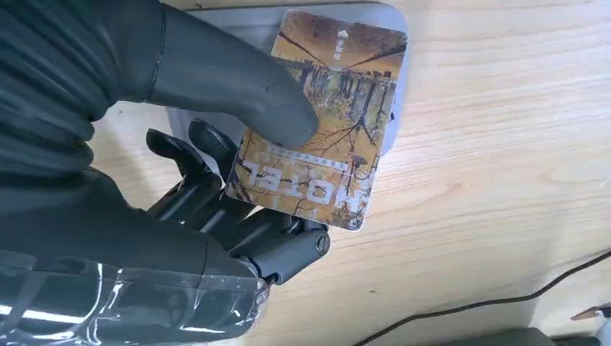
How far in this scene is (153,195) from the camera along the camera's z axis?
216 mm

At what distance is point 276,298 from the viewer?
27.6 cm

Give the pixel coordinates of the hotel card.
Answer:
[324, 116]

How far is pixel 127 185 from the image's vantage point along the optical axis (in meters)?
0.21
